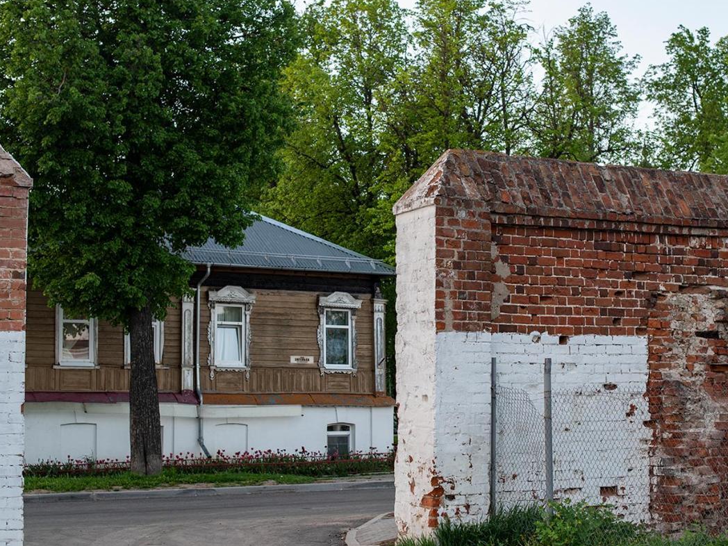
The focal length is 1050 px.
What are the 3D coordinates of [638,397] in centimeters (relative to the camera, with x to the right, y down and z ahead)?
(258, 117, 982)

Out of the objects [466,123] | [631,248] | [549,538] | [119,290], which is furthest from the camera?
[466,123]

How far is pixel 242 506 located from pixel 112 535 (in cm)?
407

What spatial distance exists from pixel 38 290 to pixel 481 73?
1508cm

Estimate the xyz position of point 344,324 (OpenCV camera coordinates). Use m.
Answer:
(-0.53, 1.37, 28.16)

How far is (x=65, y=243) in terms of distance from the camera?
19596mm

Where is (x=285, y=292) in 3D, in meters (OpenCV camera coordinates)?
(-2.02, 0.51, 27.21)

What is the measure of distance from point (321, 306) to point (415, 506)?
1834 centimetres

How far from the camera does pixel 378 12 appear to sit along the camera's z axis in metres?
34.3

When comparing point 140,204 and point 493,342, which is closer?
point 493,342

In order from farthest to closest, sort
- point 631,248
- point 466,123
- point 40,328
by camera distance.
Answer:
point 466,123 → point 40,328 → point 631,248

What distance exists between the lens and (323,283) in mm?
27713

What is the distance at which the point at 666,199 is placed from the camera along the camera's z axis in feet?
33.1

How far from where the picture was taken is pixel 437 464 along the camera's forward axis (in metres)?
9.06

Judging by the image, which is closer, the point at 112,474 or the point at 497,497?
the point at 497,497

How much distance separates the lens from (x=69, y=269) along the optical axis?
19.7 m

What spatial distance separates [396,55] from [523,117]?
4.53 m

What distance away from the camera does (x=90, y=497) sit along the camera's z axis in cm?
1847

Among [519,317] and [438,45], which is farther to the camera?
[438,45]

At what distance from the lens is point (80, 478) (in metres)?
20.7

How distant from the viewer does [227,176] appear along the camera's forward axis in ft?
64.9

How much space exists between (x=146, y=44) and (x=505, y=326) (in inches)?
485

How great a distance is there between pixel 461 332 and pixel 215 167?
36.9 feet
